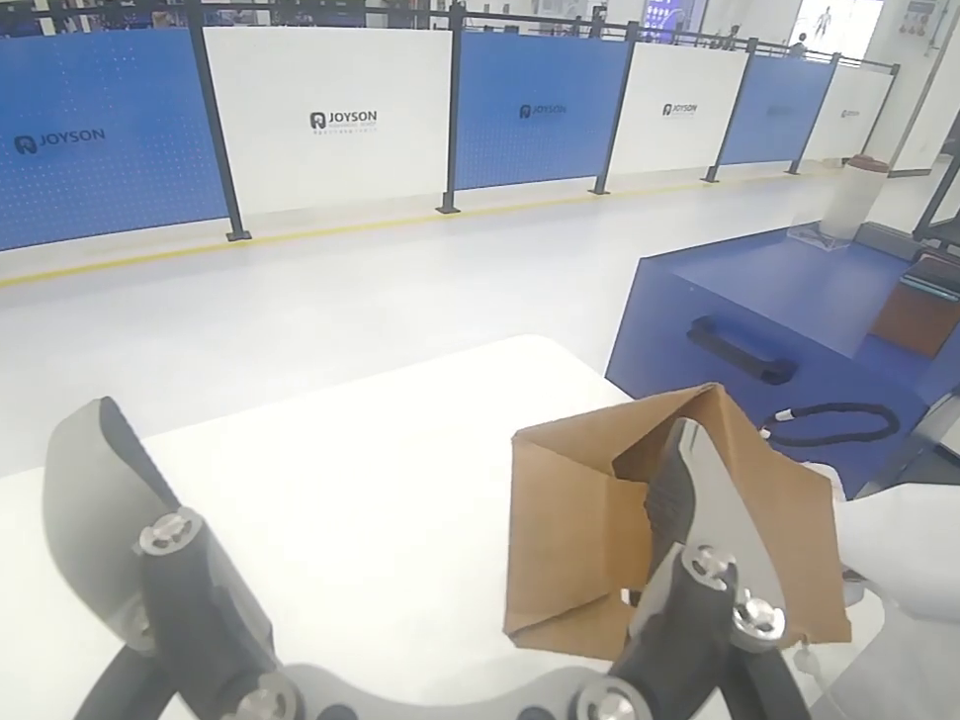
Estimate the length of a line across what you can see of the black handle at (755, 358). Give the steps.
Physical size ≈ 14.0 cm
Edge pixels: (691, 325), (791, 378)
Apparent size = √((791 - 691)² + (378 - 325)²) = 113 px
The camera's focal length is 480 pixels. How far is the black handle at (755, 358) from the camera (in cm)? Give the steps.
Distance from the camera = focal length × physical size / apparent size = 480 × 14.0 / 113 = 59.5 cm
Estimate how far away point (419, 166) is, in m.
3.117
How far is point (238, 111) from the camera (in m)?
2.529
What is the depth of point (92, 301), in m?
2.309
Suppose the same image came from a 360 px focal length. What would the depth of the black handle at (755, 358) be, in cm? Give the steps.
Distance from the camera = focal length × physical size / apparent size = 360 × 14.0 / 113 = 44.6 cm
